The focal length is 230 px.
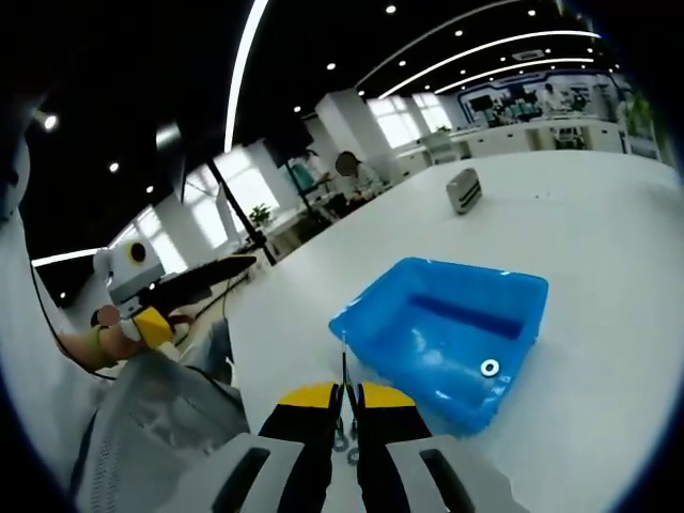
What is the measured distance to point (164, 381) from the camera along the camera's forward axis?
186 mm

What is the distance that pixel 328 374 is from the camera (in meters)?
0.23

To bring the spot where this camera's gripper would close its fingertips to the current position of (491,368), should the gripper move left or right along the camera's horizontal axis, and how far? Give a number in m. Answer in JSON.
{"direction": "right", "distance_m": 0.112}

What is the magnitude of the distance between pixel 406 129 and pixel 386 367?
6.20 meters

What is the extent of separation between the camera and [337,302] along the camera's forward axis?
0.35 m

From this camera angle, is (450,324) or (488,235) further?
(488,235)

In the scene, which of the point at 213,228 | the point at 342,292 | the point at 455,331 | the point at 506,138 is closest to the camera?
the point at 455,331

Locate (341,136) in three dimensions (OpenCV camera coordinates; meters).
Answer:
(-0.067, -2.596, 3.716)

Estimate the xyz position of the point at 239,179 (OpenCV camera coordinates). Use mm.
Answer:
(-2063, -1853, 3822)

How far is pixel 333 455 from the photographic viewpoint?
0.14 m

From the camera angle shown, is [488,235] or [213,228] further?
[213,228]

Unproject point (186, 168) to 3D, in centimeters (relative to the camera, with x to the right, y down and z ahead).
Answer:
(-56.1, -37.2, 59.1)

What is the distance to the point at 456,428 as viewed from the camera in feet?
0.39

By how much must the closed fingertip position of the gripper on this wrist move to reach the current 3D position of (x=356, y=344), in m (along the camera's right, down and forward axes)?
(0.006, -0.001, 0.060)

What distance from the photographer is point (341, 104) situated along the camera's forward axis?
3253 millimetres

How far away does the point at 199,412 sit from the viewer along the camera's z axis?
187 mm

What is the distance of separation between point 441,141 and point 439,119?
13.772 feet

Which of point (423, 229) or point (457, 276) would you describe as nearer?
point (457, 276)

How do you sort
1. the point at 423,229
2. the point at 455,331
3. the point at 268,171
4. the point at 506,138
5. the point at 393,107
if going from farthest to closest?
the point at 393,107
the point at 268,171
the point at 506,138
the point at 423,229
the point at 455,331

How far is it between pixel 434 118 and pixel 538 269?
22.732 ft

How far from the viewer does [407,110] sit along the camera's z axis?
477.2 centimetres

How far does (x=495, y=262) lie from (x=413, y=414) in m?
0.25

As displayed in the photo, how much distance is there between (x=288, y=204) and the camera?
434.4cm

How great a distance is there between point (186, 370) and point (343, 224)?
0.64 m

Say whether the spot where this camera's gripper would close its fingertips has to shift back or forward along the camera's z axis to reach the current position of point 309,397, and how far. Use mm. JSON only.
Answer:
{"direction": "back", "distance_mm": 44}

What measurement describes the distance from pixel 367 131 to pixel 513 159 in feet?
12.30

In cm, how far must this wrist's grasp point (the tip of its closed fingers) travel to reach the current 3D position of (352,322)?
10.0
